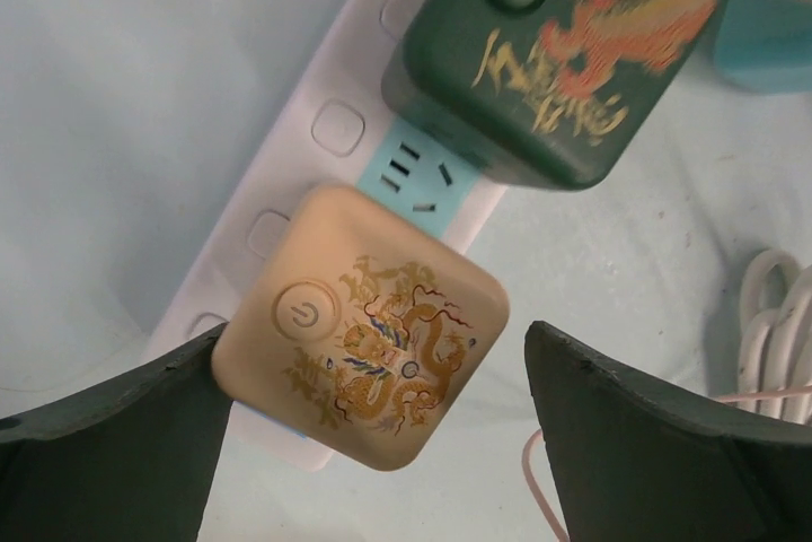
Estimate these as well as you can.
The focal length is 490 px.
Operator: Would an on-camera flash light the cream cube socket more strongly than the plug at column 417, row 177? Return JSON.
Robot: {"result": "yes"}
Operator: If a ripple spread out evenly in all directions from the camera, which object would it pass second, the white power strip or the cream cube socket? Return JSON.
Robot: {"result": "the white power strip"}
